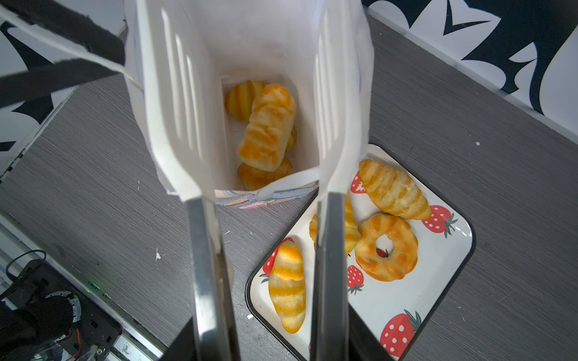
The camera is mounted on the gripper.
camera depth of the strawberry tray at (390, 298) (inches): 14
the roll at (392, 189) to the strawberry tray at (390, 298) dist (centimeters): 18
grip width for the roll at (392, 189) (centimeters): 7
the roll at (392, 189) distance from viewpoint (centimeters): 33
